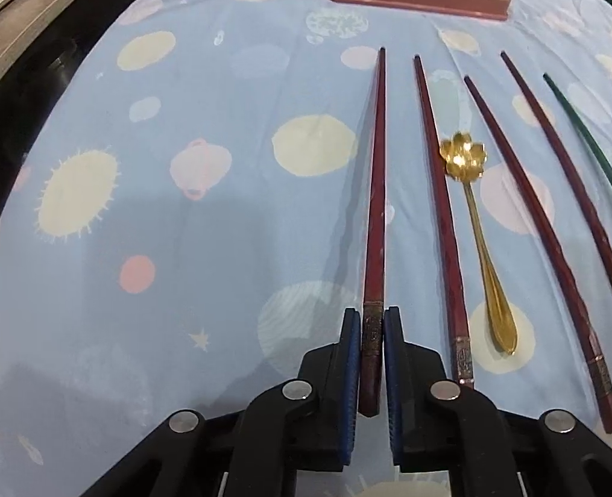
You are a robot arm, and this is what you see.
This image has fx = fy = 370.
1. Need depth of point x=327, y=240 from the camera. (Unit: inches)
Looks like 6.7 inches.
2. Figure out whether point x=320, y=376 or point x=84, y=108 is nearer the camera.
Point x=320, y=376 is closer to the camera.
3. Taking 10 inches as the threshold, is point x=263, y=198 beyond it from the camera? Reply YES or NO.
NO
